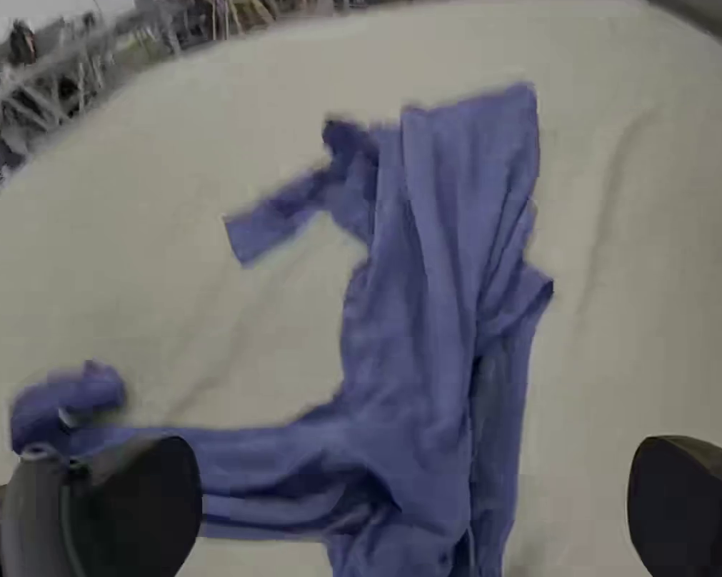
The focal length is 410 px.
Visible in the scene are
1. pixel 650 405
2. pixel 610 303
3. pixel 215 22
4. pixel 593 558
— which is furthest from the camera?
pixel 215 22

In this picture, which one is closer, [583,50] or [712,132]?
[712,132]

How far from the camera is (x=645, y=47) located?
0.57 metres

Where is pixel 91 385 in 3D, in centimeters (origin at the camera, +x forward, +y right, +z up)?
(31.7, -24.6, -9.3)

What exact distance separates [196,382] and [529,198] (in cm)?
32.8

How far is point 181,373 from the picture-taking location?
1.049 feet

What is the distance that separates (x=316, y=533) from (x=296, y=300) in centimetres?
18.8

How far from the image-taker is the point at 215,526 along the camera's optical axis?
0.737 ft

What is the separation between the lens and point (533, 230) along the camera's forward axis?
32.6cm

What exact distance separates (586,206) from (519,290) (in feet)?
0.42

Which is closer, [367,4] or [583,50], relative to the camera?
[583,50]

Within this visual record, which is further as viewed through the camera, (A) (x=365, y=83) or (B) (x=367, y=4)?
(B) (x=367, y=4)

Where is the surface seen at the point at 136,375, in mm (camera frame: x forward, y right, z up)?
(330, -203, -82)

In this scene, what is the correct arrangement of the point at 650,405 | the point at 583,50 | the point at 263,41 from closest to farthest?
the point at 650,405 < the point at 583,50 < the point at 263,41

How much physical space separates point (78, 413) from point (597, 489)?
1.344 feet

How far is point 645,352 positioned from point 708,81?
1.921 ft

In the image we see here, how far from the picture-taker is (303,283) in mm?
355

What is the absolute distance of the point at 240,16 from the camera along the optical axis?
407.3cm

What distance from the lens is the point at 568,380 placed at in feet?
0.77

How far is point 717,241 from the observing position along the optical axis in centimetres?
25.9

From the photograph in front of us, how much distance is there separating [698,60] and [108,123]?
1.50 m

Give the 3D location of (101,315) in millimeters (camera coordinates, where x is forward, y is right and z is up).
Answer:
(400, -291, -37)

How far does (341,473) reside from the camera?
235 millimetres
